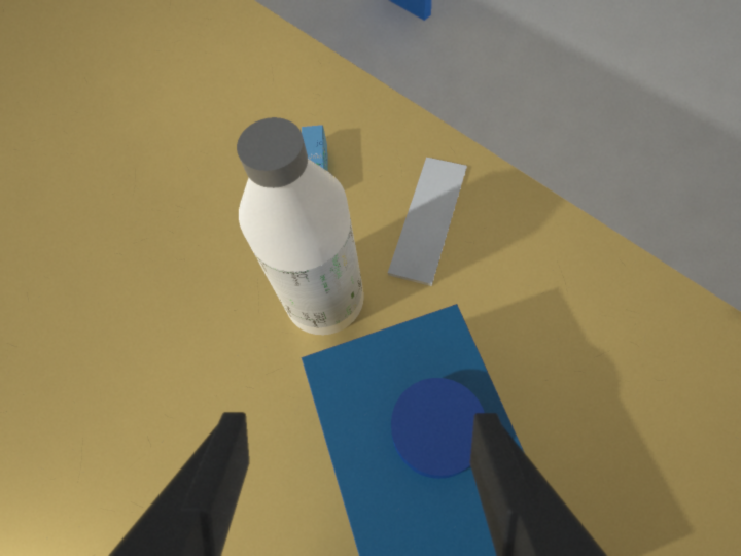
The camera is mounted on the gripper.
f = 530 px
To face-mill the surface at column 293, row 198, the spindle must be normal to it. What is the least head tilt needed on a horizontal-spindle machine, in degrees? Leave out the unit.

25

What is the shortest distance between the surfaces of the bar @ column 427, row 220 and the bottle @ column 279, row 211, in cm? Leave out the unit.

2.1

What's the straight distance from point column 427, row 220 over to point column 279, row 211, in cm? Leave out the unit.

18.0

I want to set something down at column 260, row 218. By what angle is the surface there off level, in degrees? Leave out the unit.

64

